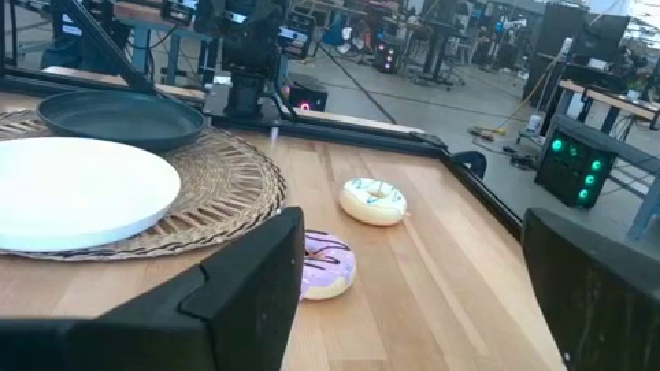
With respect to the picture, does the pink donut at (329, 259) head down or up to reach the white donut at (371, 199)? up
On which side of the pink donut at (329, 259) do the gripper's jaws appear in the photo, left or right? right
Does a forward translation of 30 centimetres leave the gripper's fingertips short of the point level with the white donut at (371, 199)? yes
